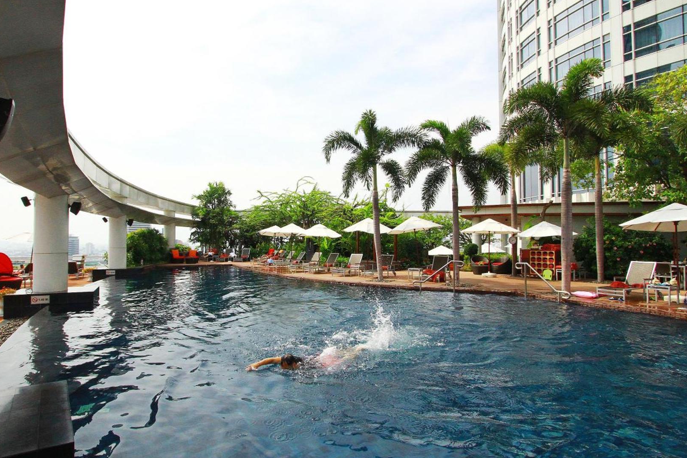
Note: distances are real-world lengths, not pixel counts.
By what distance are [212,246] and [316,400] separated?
29264 millimetres

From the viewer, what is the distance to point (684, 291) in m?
12.4

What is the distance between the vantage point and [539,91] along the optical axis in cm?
1363

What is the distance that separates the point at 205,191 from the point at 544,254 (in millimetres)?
24042

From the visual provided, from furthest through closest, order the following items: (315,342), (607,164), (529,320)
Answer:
(607,164)
(529,320)
(315,342)

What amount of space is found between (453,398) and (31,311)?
34.0 ft

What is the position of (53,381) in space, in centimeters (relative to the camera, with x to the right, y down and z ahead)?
(-394, 207, 521)

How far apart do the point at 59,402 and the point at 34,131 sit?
4.35 metres

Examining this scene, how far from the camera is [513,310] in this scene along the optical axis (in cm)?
1123

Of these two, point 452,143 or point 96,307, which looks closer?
point 96,307

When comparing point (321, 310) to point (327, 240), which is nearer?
point (321, 310)

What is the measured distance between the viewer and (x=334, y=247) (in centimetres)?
2520

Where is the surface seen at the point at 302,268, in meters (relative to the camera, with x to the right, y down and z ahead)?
(-2.29, 2.15, 22.13)

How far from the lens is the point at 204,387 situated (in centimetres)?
540

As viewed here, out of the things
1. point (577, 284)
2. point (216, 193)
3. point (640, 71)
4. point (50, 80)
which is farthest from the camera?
point (216, 193)

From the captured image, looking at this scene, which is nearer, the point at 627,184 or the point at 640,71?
the point at 627,184

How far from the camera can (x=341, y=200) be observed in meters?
29.2

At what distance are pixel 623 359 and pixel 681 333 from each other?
2.75 meters

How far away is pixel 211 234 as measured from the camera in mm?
32002

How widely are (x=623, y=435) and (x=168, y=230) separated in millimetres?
30264

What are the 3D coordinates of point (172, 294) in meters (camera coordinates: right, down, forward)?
(-6.09, 2.32, 14.03)

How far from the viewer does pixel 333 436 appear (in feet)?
13.8

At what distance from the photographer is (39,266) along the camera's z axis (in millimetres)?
10145
